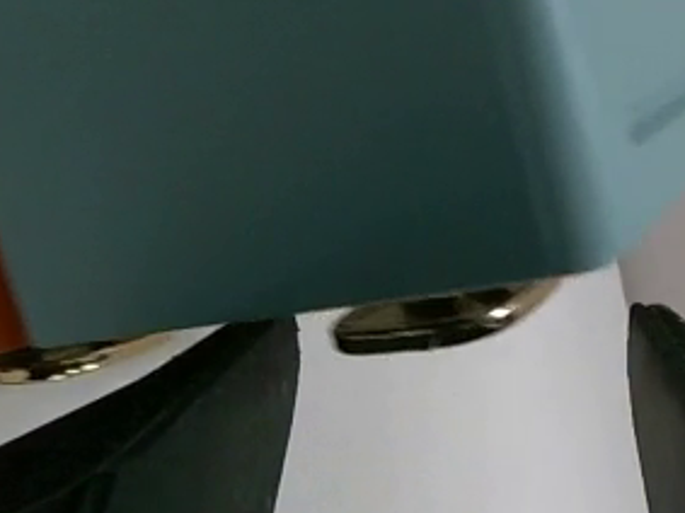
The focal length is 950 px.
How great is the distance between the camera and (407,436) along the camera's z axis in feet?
1.08

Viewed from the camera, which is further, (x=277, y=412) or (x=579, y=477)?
(x=579, y=477)

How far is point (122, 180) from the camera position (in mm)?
99

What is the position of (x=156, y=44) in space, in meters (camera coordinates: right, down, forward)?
(-0.017, -0.020, 0.092)

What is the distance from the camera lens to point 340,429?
296mm

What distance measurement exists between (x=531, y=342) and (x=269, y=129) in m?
0.36

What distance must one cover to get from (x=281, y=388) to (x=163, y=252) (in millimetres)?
51

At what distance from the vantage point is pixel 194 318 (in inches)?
3.93

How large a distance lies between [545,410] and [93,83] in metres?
0.36

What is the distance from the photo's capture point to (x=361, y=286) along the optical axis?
0.09 meters

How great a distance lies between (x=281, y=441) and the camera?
0.474ft

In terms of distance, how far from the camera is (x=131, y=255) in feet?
0.33

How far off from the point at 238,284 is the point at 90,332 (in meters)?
0.02

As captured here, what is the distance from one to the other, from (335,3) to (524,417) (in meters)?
0.35

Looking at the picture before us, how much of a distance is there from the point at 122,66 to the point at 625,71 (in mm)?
49

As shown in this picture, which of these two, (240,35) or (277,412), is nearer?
(240,35)

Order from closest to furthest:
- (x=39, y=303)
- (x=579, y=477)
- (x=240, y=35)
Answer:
(x=240, y=35) < (x=39, y=303) < (x=579, y=477)

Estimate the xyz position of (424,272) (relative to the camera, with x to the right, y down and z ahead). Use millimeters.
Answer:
(7, 1, 84)

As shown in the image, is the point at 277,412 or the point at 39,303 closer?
the point at 39,303

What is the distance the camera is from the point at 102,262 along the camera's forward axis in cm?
10.4

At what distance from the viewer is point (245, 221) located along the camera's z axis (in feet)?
0.30

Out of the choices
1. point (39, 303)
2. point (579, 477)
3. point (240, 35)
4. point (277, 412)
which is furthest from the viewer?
point (579, 477)

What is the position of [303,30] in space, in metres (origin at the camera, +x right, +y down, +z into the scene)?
(-0.003, -0.020, 0.083)
